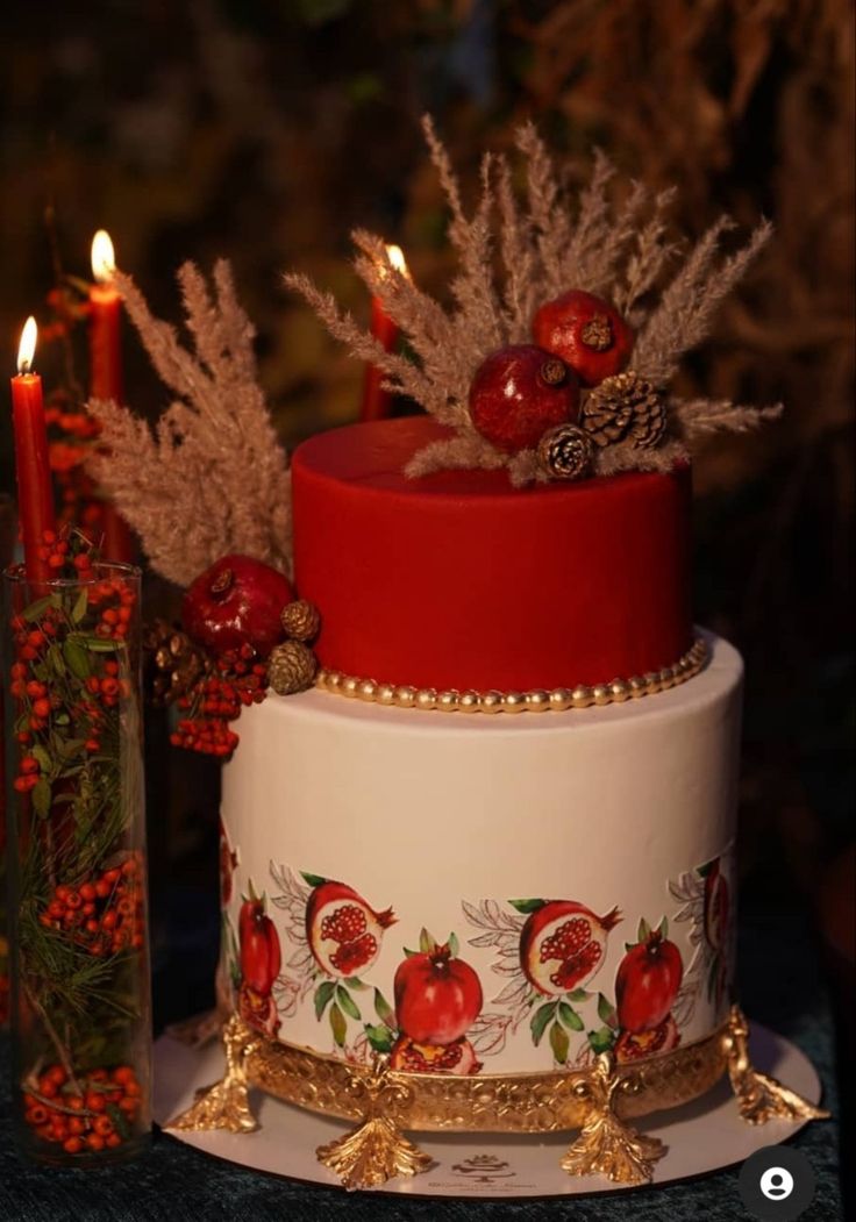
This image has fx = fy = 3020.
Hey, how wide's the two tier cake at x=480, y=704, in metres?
0.25

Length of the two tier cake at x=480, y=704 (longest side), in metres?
0.45

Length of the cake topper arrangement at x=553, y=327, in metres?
0.23

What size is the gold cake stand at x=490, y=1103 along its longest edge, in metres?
0.30

